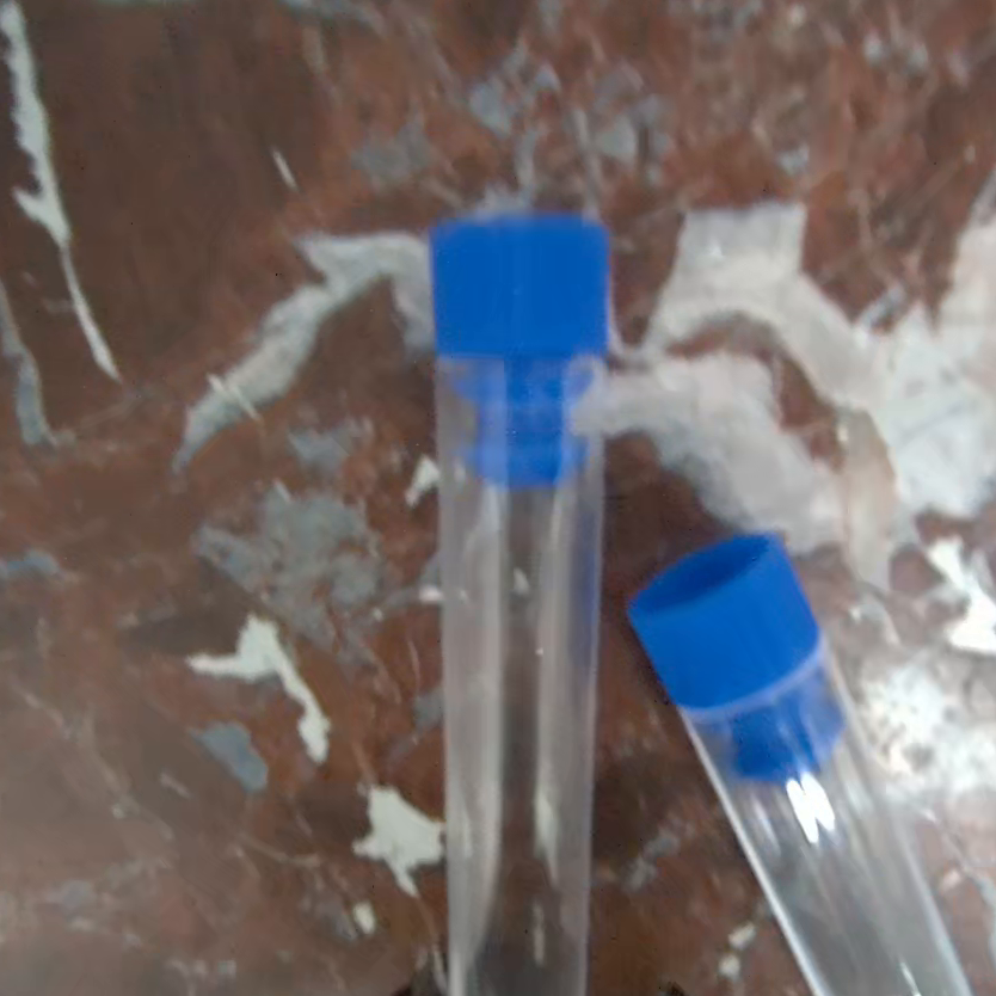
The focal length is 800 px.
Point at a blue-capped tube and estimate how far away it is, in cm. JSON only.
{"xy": [721, 618], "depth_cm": 7.2}
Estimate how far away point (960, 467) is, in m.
0.080
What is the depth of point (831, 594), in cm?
8.3
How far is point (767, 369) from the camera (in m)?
0.079
